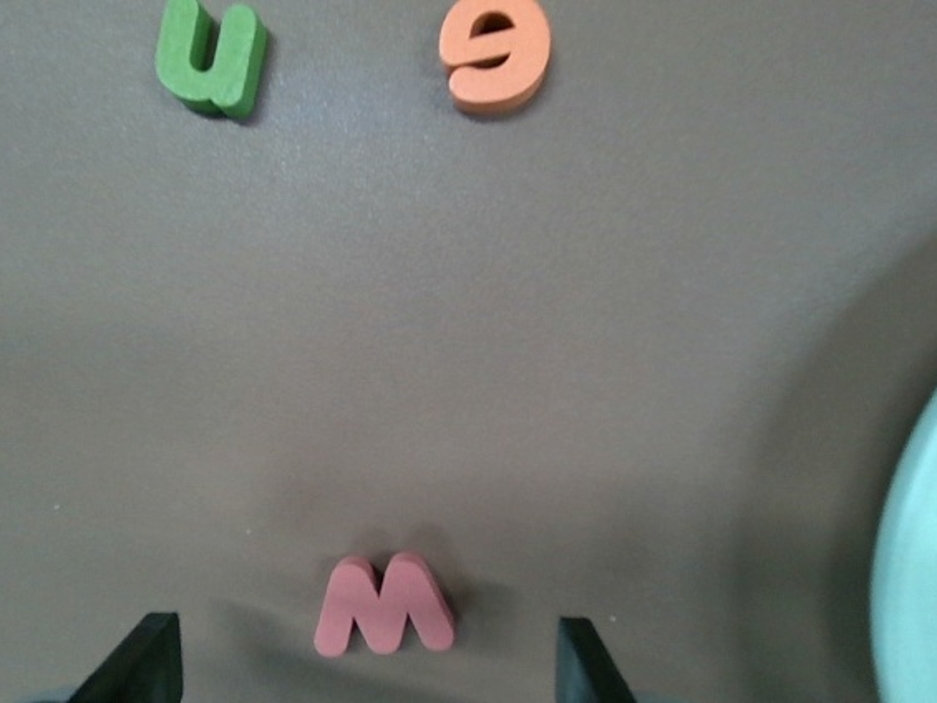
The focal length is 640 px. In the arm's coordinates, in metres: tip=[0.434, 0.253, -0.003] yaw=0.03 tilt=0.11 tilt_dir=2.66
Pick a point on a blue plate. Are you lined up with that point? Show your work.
Blue plate: pixel (907, 559)
Spot straight below the gripper: (375, 633)
Gap right in the image ≈ 0.114 m
Gap up in the image ≈ 0.029 m
Image right, in the arm's axes = (cos(yaw), sin(yaw)) = (cos(0.03), sin(0.03)) = (1.000, 0.030)
Image up, in the arm's axes = (-sin(yaw), cos(yaw)) = (-0.030, 1.000)
Move = gap right * image right + gap up * image up = 0.114 * (1.000, 0.030) + 0.029 * (-0.030, 1.000) = (0.113, 0.032) m
New position = tip + move = (0.434, 0.253) + (0.113, 0.032) = (0.547, 0.285) m
Length of the move = sqrt(0.113^2 + 0.032^2) = 0.117 m
Lined up (within 0.02 m)? 0.117 >= 0.02, so no
